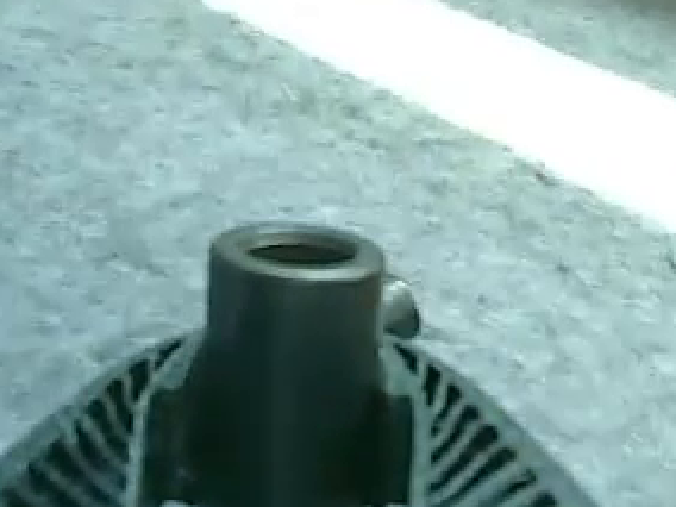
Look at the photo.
[INFO] true distance point (189, 260) to point (665, 443) (cm): 12.1
[INFO] farther from lens, point (391, 372) or point (567, 396): point (567, 396)
[INFO] point (665, 443) range from camera (cm): 24.7
[INFO] point (639, 89) observed depth (cm): 33.8
[INFO] point (215, 470) depth estimate (cm): 11.7
[INFO] camera-to-point (189, 260) distance (cm): 27.1
